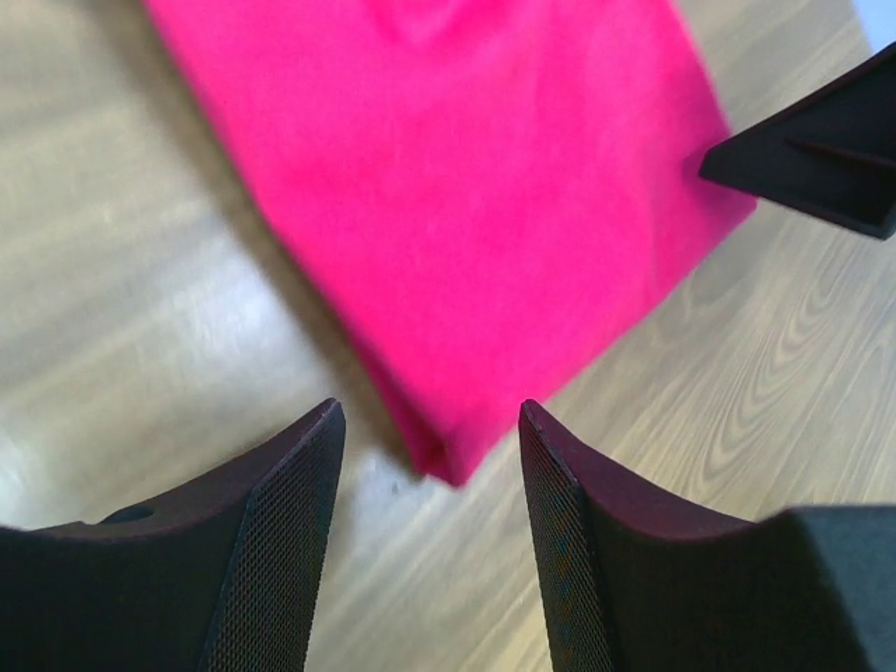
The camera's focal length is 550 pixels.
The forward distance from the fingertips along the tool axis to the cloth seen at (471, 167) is 3.7 in.
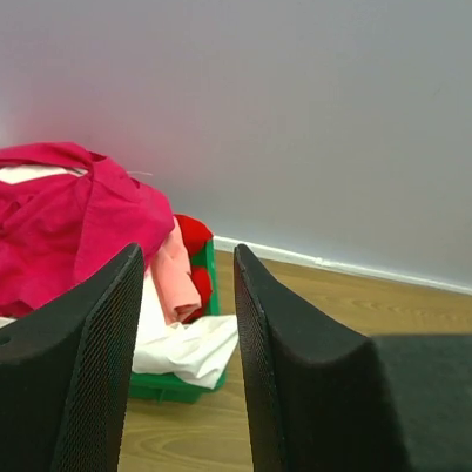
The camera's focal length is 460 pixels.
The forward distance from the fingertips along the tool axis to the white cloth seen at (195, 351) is 3.8 in.
